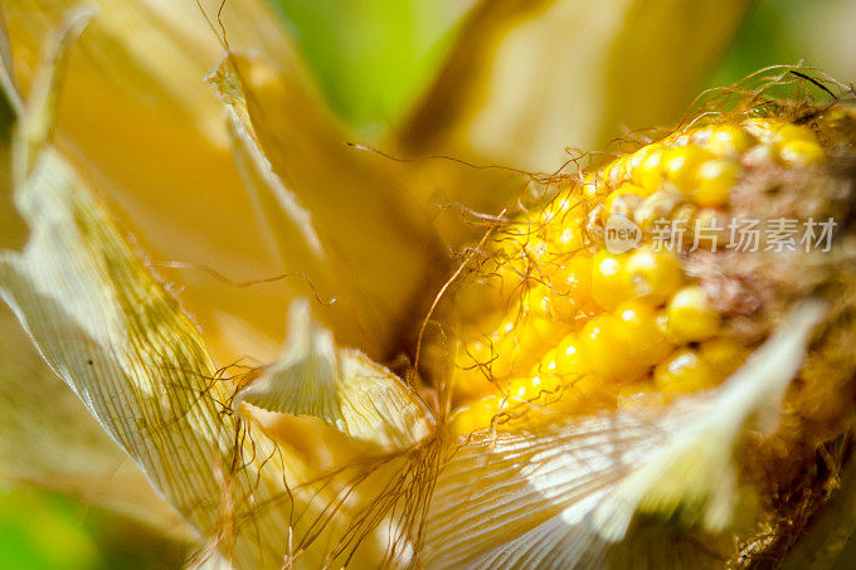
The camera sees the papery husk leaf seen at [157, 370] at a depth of 4.8 in.
